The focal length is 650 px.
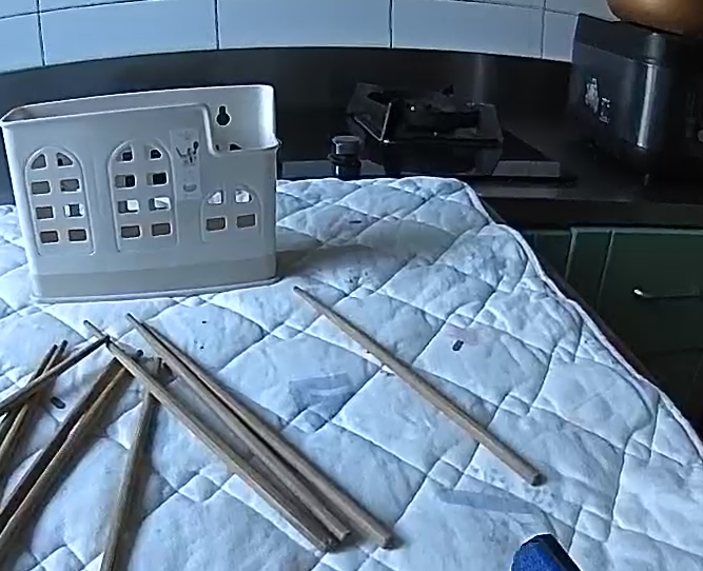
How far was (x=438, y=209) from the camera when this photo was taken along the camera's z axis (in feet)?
2.15

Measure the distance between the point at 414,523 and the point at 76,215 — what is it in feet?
1.03

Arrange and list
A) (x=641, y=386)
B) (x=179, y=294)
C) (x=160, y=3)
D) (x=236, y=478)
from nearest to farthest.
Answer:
(x=236, y=478) → (x=641, y=386) → (x=179, y=294) → (x=160, y=3)

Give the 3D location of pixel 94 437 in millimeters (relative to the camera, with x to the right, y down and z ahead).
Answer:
(-138, 81, 324)

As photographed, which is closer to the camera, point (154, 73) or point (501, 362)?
point (501, 362)

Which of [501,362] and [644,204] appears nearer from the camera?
[501,362]

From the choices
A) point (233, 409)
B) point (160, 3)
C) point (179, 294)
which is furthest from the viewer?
point (160, 3)

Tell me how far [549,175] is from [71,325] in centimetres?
69.5

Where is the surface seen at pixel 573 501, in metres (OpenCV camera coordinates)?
(0.116, 0.105, 0.304)

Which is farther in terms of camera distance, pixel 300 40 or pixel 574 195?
pixel 300 40

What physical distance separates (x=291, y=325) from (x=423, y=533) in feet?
0.66

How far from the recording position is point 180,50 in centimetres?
113.1

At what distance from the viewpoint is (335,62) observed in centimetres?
118.0

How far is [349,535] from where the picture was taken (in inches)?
10.98

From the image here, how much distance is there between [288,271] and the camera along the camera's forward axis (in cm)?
51.3

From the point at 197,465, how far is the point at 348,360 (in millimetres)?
127

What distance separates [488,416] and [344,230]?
27.7 centimetres

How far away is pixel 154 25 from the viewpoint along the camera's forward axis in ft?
3.61

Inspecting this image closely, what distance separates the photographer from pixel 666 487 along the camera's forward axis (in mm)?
305

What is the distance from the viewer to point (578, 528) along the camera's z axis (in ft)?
0.95

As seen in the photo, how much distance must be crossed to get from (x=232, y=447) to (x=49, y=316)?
0.20m

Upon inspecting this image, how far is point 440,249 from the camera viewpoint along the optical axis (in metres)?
0.57

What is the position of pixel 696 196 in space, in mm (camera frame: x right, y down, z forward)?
(537, -148, 901)
